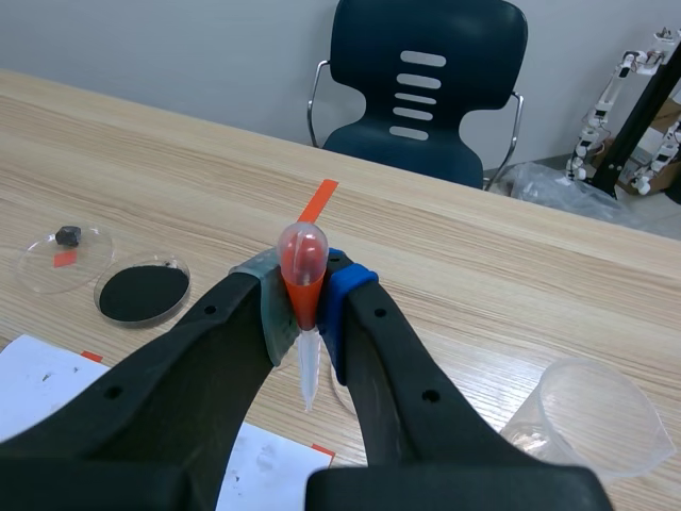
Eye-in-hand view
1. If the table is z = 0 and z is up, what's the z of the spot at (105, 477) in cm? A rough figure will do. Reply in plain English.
It's 29 cm up.
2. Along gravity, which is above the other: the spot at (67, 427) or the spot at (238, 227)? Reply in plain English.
The spot at (67, 427) is higher.
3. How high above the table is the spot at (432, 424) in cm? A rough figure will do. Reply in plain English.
Its height is 28 cm.
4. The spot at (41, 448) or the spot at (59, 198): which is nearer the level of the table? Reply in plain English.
The spot at (59, 198) is lower.
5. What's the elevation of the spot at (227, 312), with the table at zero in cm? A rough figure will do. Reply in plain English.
Its height is 27 cm.
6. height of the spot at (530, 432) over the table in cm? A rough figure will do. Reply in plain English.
Its height is 6 cm.
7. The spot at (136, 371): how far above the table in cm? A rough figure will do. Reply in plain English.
Its height is 28 cm.
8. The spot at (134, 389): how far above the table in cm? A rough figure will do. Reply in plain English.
It's 28 cm up.
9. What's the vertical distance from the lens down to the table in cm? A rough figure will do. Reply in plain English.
The camera is at 34 cm.
